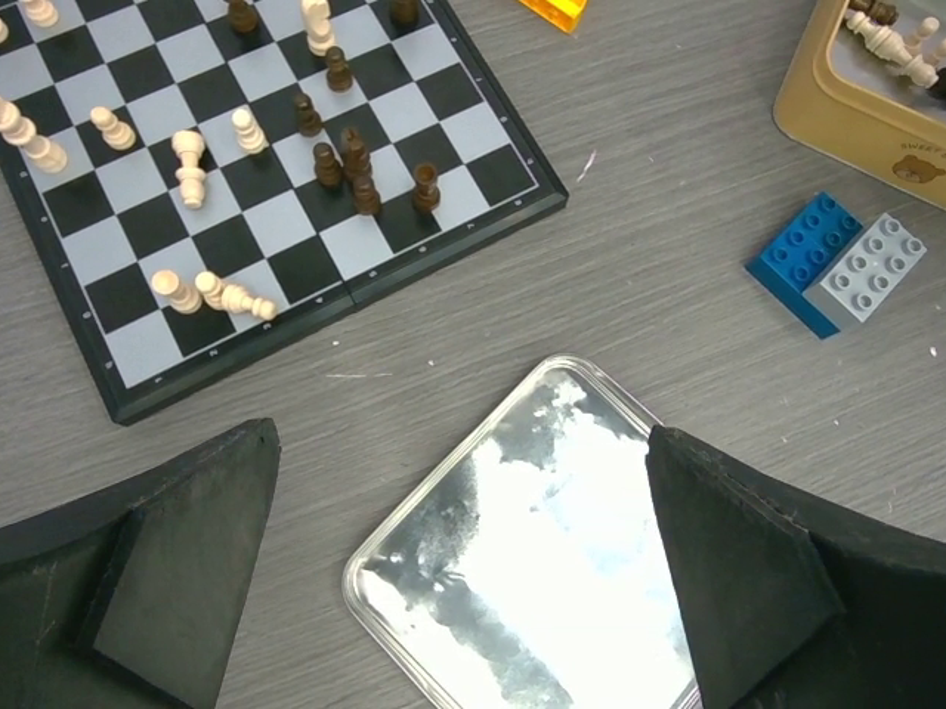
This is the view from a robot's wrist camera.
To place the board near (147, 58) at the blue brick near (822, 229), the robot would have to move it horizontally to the right in the image.
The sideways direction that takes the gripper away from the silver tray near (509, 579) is left.
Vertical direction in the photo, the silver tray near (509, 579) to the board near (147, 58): up.
